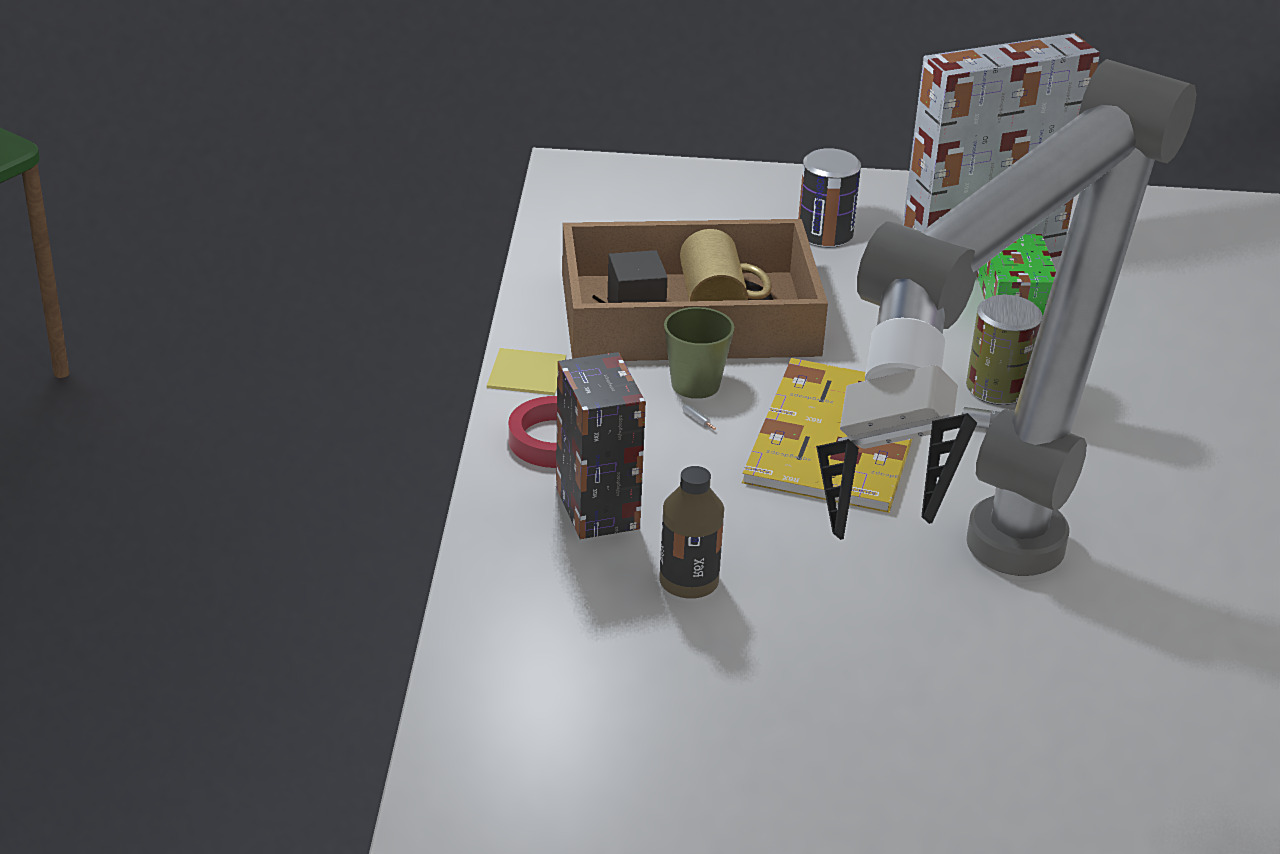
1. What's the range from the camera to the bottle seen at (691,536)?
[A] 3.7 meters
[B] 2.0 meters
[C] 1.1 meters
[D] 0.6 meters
[B] 2.0 meters
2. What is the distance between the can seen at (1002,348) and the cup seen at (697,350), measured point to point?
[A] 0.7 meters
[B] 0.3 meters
[B] 0.3 meters
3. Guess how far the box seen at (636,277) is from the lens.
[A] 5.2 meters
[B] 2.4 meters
[B] 2.4 meters
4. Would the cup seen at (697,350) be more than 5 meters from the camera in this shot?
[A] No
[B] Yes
[A] No
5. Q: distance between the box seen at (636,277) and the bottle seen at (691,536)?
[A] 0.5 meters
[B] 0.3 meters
[A] 0.5 meters
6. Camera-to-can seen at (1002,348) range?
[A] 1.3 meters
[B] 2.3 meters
[B] 2.3 meters
